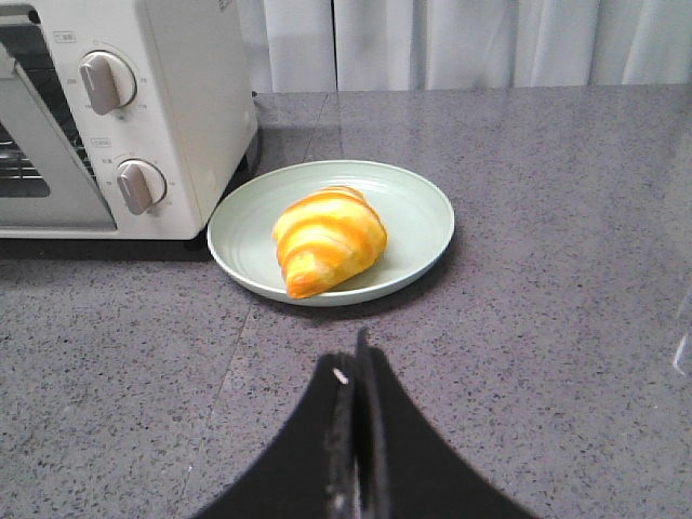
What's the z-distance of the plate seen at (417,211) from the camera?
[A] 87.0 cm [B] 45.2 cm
B
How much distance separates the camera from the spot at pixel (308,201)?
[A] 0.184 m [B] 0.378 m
B
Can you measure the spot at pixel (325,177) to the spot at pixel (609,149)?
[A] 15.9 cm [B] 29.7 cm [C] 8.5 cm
B
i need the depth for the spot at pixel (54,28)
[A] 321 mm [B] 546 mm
A
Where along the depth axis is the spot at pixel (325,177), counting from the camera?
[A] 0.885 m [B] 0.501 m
B
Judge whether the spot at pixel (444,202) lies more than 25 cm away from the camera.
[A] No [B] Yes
B
